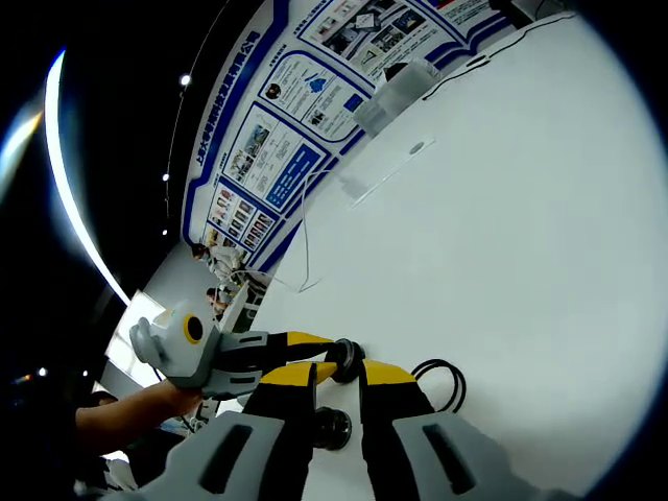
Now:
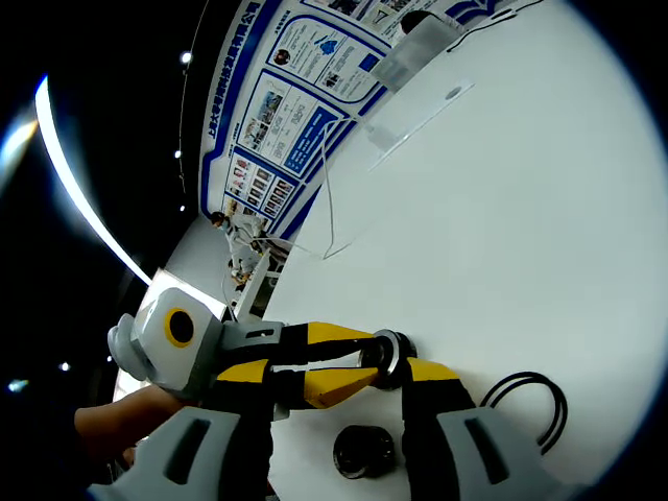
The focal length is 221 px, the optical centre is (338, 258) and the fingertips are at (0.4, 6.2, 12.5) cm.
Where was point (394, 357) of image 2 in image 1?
[349, 356]
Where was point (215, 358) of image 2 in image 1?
[214, 357]
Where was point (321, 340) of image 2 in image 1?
[297, 343]
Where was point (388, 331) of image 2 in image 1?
[345, 339]
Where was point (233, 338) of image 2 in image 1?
[229, 342]
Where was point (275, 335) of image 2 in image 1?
[262, 340]
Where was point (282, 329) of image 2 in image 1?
[268, 336]
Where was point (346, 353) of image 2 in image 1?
[315, 354]
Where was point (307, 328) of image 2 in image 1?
[287, 335]
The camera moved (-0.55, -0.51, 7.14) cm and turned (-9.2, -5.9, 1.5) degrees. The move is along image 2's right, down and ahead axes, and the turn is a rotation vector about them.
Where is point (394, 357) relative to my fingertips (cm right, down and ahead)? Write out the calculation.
Same point in image 1: (349, 356)
Lens distortion: small
Corrected for the turn = (349, 356) rotated by (9.2, 5.9, -1.5) degrees = (373, 316)
Parallax in y = 316 - 357 = -41 px
Pixels from centre = 316 - 258 = 58 px
Depth = (focal length × move down - pixels from centre × move ahead) / parallax = (221 × (-0.51) - 58 × 7.14) / (-41) = (-112.71 - 414.12) / (-41) = -526.83 / (-41) = 12.8 cm
Right of the camera ≈ 3.7 cm
Down from the camera ≈ 6.4 cm
From the fingertips = (right, down, depth) - fingertips = (3.7, 6.4, 12.8) - (0.4, 6.2, 12.5) = (3.3, 0.2, 0.3) cm
Between the fingers? maybe
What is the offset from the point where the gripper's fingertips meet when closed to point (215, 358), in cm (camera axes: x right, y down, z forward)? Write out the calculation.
Same point in image 1: (214, 357)
Lens distortion: too large to triangulate
Estimated depth ≈ 14.9 cm
Right of the camera ≈ -10.1 cm
Down from the camera ≈ 8.3 cm
From the fingertips = (right, down, depth) - fingertips = (-10.1, 8.3, 14.9) - (0.4, 6.2, 12.5) = (-10.5, 2.1, 2.4) cm
Between the fingers? no
